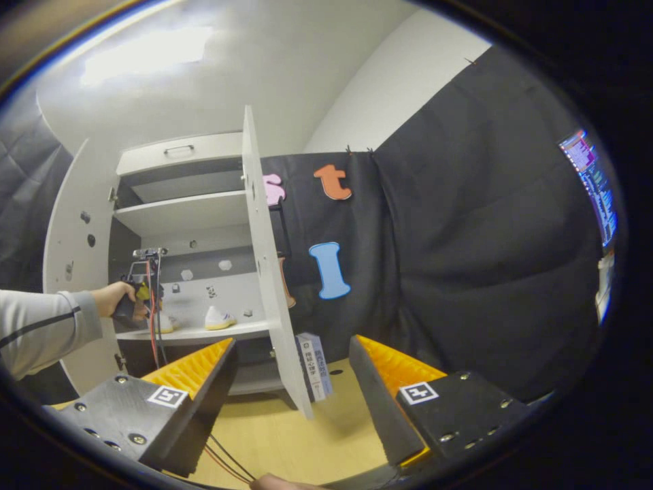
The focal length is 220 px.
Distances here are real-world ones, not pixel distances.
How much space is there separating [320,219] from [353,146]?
797mm

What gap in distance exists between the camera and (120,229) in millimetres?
496

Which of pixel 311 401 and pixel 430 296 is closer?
pixel 311 401

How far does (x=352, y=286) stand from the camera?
3.543ft

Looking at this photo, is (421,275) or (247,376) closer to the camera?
(247,376)

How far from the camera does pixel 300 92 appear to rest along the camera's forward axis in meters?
1.601

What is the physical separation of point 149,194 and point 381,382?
1.013 meters

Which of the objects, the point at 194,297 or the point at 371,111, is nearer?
the point at 194,297

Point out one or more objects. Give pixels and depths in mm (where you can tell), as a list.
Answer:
- book-like box (315, 364): 573 mm
- wooden floor (291, 442)
- sleeve (32, 327)
- shoe cabinet (182, 211): 625 mm

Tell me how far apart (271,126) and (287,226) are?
5.436 ft

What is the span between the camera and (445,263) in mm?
913

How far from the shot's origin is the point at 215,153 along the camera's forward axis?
63.3 cm

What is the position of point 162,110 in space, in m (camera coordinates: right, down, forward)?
(-1.420, -1.451, 1.190)

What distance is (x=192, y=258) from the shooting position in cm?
74.4

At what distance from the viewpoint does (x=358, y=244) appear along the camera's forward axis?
1.152m

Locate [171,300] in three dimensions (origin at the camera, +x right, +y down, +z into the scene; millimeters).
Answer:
(-589, 245, 657)

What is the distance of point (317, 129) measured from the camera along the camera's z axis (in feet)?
7.099

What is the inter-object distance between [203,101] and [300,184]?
4.715 ft
